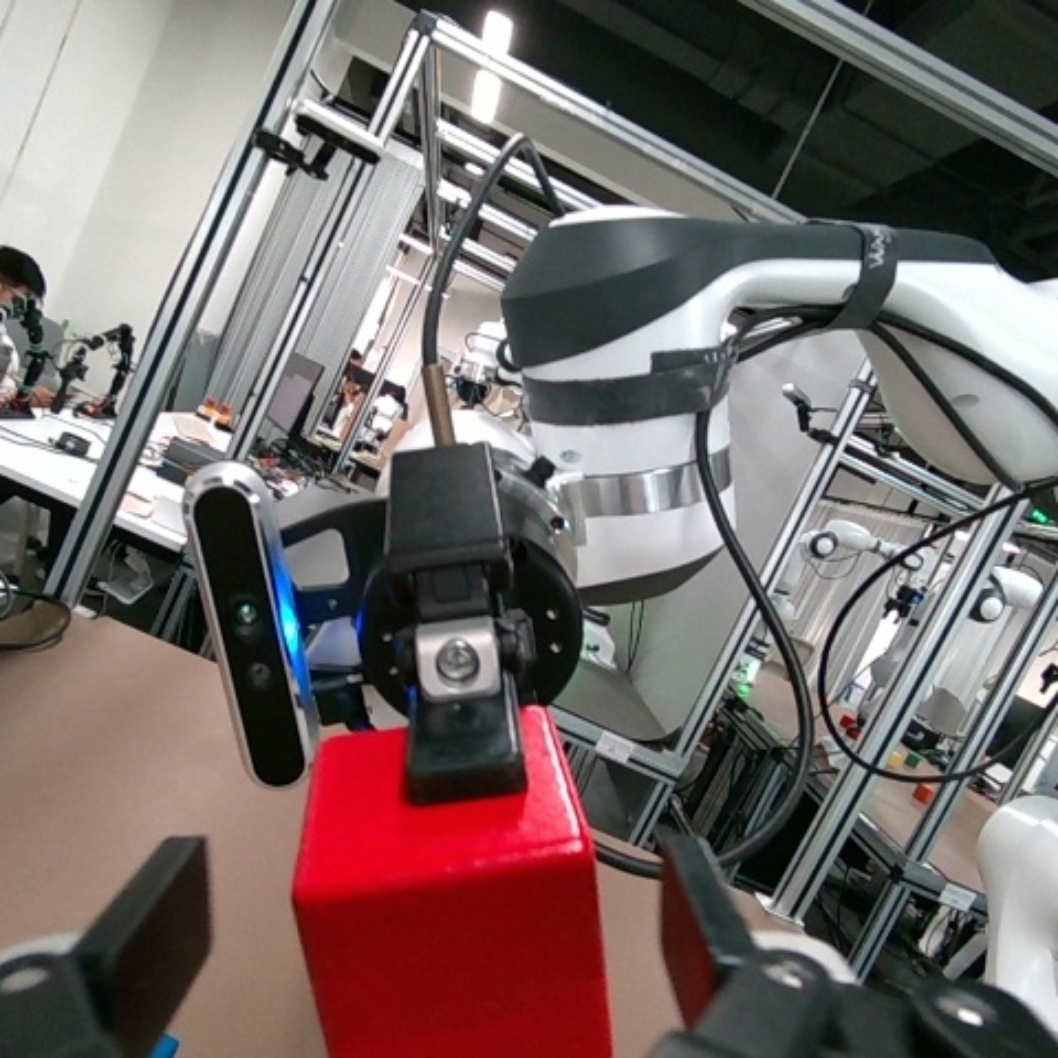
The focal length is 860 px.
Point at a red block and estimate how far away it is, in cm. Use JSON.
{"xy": [446, 915], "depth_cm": 16.3}
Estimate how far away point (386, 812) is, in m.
0.18
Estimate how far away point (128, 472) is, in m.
1.16
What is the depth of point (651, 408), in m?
0.40
